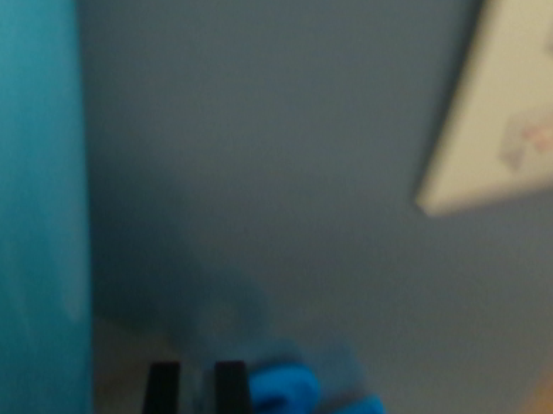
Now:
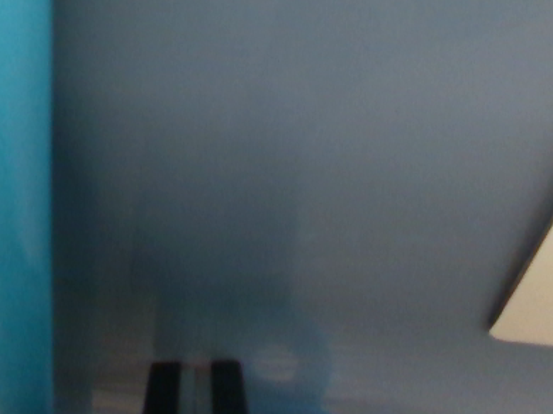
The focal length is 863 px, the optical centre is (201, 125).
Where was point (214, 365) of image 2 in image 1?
on the gripper
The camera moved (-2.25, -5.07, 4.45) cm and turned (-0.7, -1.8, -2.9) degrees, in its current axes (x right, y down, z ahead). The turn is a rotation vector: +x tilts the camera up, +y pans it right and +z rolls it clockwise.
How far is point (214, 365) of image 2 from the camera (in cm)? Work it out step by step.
Match in image 1: it moves with the camera, so can't triangulate
Depth: about 14.8 cm
